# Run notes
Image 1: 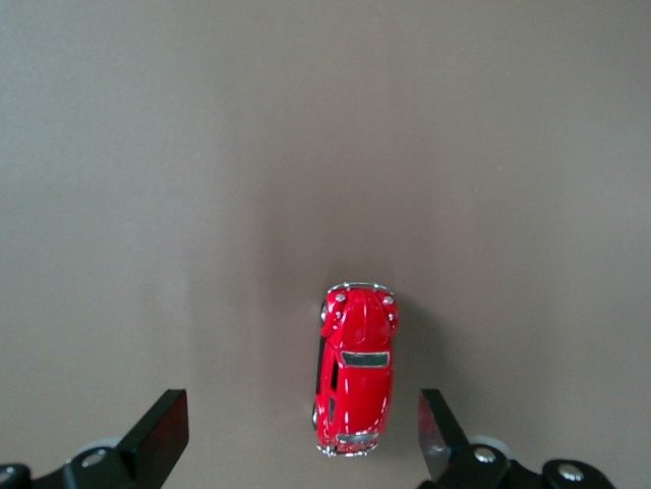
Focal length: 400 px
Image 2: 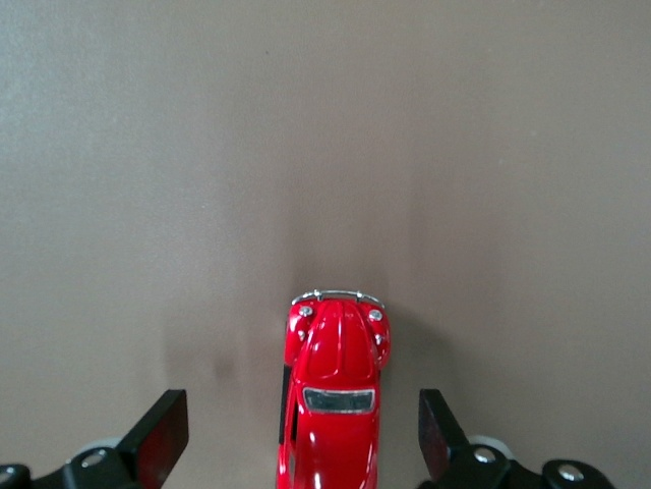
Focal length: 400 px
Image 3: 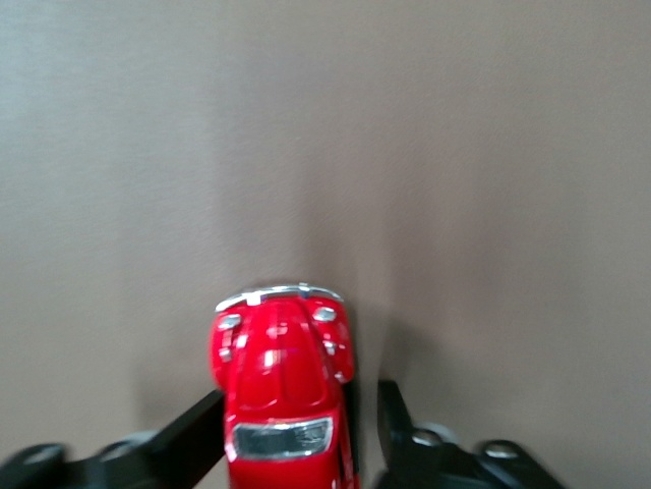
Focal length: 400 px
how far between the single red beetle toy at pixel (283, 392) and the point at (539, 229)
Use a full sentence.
As the crow flies, the single red beetle toy at pixel (283, 392) to the point at (539, 229) is 11.1 centimetres.
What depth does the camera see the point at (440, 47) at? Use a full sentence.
The camera's distance to the point at (440, 47) comes out to 13.9 centimetres.
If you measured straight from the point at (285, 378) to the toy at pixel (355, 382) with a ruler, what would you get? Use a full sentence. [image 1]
Taking depth into account, the point at (285, 378) and the toy at pixel (355, 382) are 5.2 centimetres apart.
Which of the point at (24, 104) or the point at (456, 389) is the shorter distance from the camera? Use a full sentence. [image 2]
Comparing the point at (24, 104) and the point at (456, 389), the smaller distance from the camera belongs to the point at (24, 104).
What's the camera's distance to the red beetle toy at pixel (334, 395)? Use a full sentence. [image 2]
The red beetle toy at pixel (334, 395) has a depth from the camera of 16.8 centimetres.
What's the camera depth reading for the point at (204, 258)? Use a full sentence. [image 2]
The point at (204, 258) has a depth from the camera of 18.4 centimetres.
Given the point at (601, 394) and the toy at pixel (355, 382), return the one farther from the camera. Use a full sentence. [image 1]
Of the point at (601, 394) and the toy at pixel (355, 382), the camera is farther from the point at (601, 394).
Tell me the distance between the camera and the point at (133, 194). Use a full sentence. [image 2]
The point at (133, 194) sits 17.8 centimetres from the camera.
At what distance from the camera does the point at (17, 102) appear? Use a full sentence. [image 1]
The camera is separated from the point at (17, 102) by 21.3 centimetres.
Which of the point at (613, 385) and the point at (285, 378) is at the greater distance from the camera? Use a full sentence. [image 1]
Comparing the point at (613, 385) with the point at (285, 378), the object at greater depth is the point at (613, 385).
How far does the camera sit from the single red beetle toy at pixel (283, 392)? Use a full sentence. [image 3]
The camera sees the single red beetle toy at pixel (283, 392) at a depth of 12.4 centimetres.
